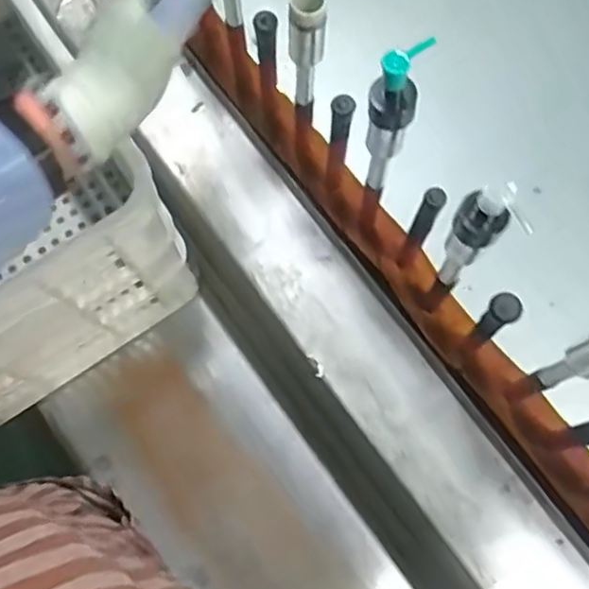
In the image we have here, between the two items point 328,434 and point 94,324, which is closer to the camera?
point 94,324

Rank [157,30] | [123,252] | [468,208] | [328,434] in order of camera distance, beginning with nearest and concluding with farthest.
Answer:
1. [468,208]
2. [157,30]
3. [123,252]
4. [328,434]

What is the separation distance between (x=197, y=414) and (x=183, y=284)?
0.162 meters

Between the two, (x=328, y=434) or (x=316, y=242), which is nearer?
(x=316, y=242)

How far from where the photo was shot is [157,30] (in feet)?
1.376

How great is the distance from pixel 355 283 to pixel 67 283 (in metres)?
0.270

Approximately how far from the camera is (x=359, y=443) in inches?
34.36

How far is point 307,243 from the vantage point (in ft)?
2.067

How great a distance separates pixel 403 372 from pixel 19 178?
14.83 inches

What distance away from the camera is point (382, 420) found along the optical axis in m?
0.581

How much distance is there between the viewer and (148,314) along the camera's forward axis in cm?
76.6

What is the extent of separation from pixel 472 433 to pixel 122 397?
0.427 metres

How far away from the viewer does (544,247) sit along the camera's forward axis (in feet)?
2.017

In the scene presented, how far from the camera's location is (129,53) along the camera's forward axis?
419mm

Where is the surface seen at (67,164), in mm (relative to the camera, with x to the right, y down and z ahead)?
(-153, -88, 422)

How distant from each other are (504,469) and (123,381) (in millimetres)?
461

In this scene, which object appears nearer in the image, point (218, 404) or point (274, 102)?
point (274, 102)

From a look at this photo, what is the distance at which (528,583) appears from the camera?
55.3 centimetres

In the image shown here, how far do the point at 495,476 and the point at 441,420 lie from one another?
67 mm

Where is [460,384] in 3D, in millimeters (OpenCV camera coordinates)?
(154, 83, 579)

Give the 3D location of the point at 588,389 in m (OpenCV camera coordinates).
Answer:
(0.278, 0.090, 0.593)

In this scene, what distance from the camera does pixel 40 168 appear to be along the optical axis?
0.412 m

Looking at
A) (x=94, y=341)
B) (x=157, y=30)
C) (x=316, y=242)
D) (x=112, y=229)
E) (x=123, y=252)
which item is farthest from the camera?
(x=94, y=341)
